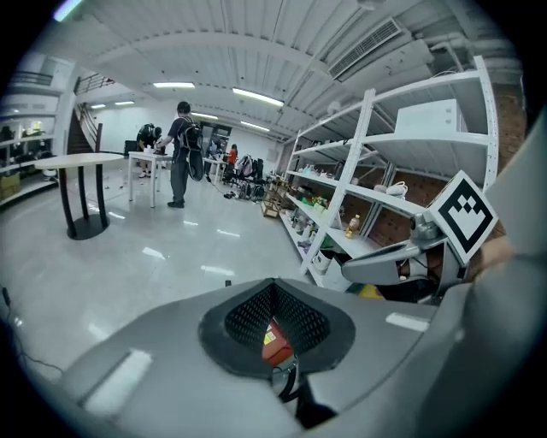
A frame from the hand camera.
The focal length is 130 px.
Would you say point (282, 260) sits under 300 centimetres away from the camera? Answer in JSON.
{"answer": true}
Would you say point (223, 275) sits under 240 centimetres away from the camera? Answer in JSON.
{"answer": true}
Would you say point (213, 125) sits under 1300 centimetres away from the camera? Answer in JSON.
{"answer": true}
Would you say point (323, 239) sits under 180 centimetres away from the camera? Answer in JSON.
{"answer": true}
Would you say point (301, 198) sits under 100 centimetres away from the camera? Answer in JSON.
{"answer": false}
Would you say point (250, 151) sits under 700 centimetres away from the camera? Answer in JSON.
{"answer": true}
